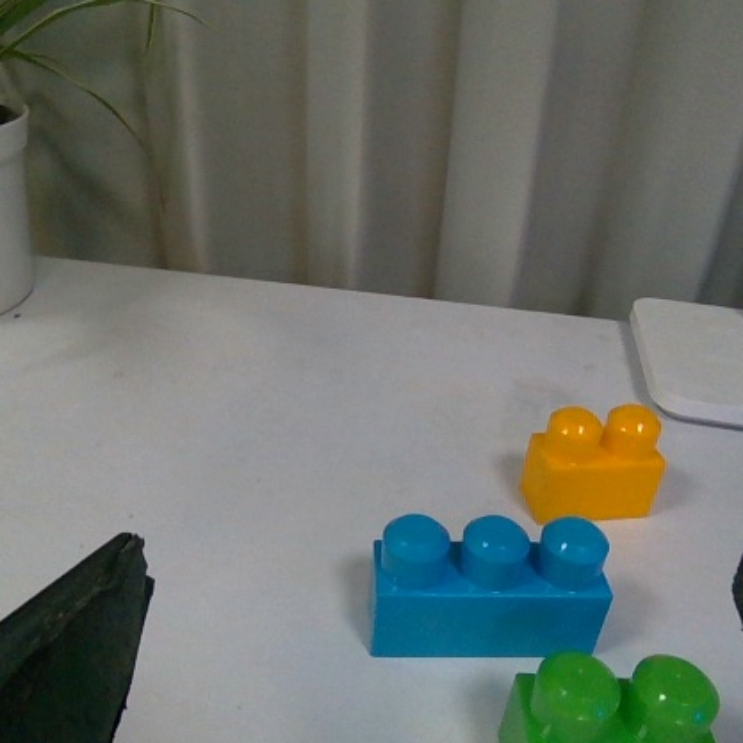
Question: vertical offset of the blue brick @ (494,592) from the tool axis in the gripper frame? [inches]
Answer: Down 5.1 inches

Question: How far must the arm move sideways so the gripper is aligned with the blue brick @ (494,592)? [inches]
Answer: Right 1.6 inches

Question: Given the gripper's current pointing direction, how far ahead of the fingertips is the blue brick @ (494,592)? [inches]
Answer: Roughly 5.2 inches

